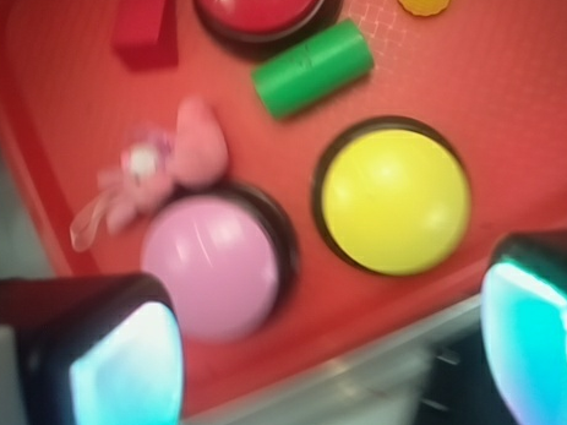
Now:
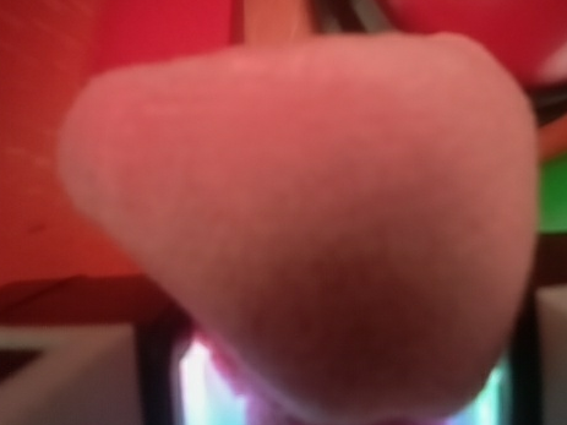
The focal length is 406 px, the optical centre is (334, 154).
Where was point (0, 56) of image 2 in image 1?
[76, 35]
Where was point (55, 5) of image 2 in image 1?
[98, 13]
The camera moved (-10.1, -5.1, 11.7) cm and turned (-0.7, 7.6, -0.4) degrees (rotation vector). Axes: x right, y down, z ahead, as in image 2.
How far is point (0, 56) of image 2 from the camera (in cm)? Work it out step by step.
In image 1: (76, 35)
Lens distortion: too large to triangulate
Depth ≈ 9.1 cm
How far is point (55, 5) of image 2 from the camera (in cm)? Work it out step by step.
In image 1: (98, 13)
Lens distortion: too large to triangulate
Depth ≈ 9.3 cm
